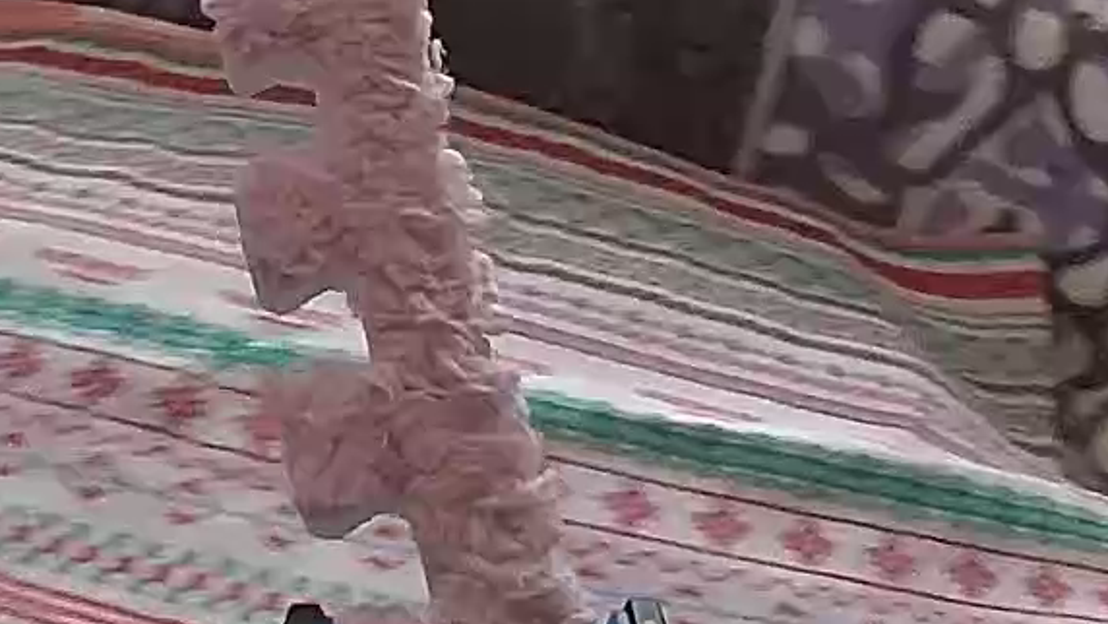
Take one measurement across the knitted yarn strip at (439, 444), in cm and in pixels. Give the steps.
Actual size ~ 2.7 cm
Edge pixels: (288, 480), (530, 423)
Apparent size = sqrt((530 - 288)**2 + (480 - 423)**2) = 249 px
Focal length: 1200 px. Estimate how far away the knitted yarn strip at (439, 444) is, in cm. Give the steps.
Depth = focal length * actual size / apparent size = 1200 * 2.7 / 249 = 13.0 cm
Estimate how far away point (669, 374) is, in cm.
40.1
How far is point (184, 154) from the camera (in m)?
0.458
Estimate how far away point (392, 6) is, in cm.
14.0
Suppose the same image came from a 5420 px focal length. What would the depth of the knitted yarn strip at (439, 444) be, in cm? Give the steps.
Depth = focal length * actual size / apparent size = 5420 * 2.7 / 249 = 58.8 cm
